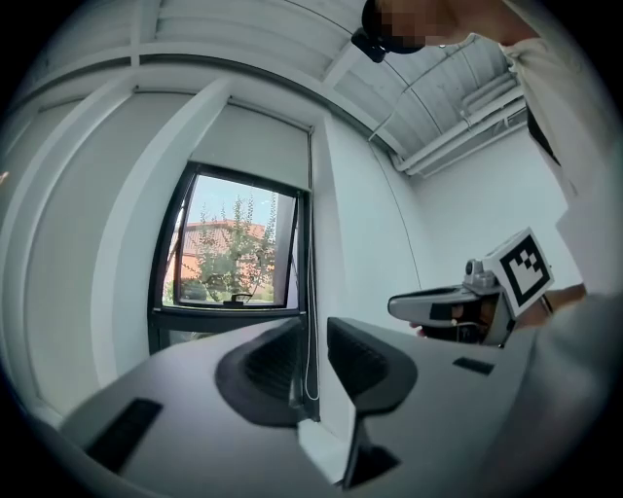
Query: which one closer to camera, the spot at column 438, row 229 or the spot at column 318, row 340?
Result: the spot at column 318, row 340
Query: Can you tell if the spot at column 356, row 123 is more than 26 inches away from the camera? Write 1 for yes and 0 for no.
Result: 1
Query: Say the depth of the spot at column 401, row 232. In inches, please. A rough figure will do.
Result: around 40 inches
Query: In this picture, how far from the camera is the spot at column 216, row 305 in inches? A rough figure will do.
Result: around 28 inches
